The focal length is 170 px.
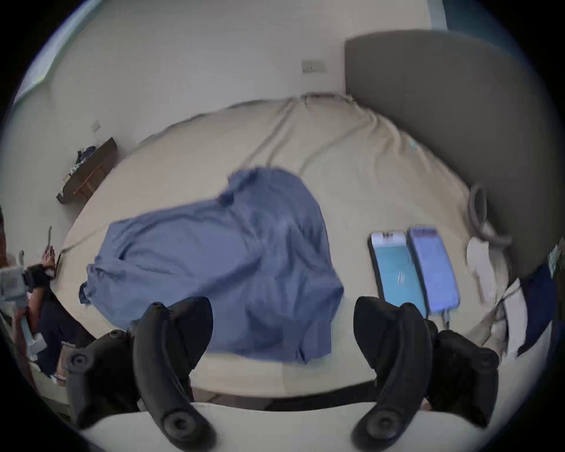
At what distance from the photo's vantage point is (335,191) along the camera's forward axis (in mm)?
345

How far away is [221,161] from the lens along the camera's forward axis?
1.585ft

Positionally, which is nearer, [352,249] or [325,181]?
[352,249]

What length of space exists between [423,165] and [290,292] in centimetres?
54.4

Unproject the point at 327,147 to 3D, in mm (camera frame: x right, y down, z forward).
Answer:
(139, -242, 464)

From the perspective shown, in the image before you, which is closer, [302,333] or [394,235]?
[302,333]

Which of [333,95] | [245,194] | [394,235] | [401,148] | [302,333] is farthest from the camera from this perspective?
[333,95]

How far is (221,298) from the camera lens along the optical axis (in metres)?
0.226

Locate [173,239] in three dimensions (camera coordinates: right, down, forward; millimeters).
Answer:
(-230, 27, 307)

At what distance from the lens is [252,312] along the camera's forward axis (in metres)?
0.209

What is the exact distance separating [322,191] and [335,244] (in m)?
0.133

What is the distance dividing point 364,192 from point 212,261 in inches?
13.23

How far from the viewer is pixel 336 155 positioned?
1.419 feet

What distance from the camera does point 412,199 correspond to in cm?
31.0

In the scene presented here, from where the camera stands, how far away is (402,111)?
49.1 centimetres

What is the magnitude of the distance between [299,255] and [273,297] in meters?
0.077

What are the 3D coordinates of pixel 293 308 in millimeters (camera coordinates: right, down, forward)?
(15, 109, 206)

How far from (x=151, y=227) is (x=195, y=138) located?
0.570m

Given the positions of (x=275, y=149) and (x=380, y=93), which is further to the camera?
(x=380, y=93)

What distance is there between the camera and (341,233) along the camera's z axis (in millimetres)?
283

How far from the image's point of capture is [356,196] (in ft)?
1.085

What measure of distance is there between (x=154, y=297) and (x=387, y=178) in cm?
57.2

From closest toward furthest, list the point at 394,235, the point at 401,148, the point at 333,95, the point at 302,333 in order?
the point at 302,333
the point at 394,235
the point at 401,148
the point at 333,95
